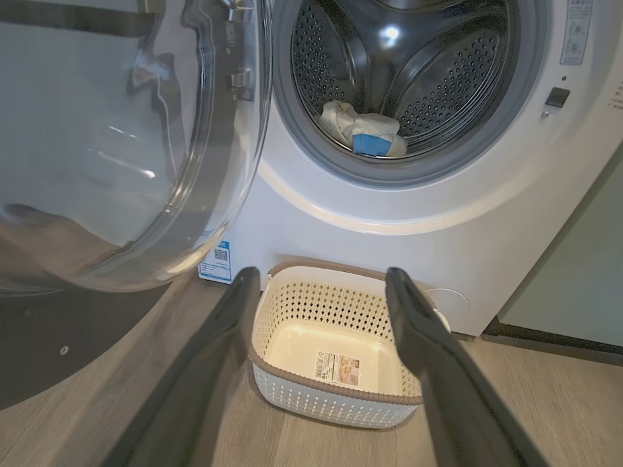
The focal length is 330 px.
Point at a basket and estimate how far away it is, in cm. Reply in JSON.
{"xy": [338, 350], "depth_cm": 61.2}
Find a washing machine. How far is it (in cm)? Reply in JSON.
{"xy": [515, 81], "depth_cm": 38.3}
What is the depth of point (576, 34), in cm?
34.3
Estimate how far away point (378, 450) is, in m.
0.49
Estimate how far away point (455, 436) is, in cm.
6.0
